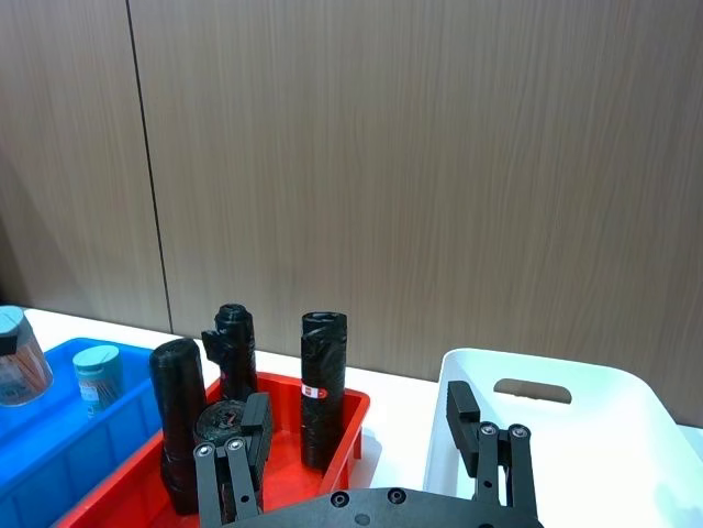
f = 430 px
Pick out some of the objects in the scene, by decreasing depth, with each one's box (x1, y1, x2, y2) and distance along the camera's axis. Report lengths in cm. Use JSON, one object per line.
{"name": "black plastic roll", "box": [202, 304, 257, 402], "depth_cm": 44.2}
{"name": "white plastic bin", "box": [424, 349, 703, 528], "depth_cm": 42.9}
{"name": "black plastic roll", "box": [301, 312, 347, 470], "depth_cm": 41.4}
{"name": "blue plastic bin", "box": [0, 339, 160, 528], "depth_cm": 37.3}
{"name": "red plastic bin", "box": [58, 373, 370, 528], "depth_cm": 36.5}
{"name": "black plastic roll", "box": [149, 339, 205, 515], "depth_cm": 35.4}
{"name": "black plastic roll", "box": [194, 400, 246, 524], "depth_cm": 28.1}

